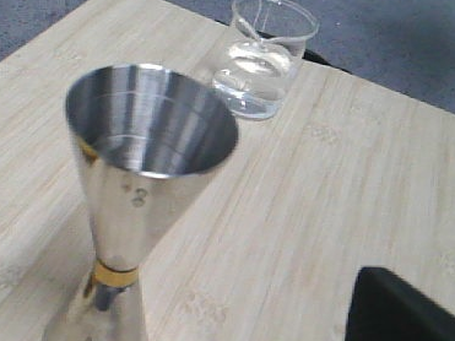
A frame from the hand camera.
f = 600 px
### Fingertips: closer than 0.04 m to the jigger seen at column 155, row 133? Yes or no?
no

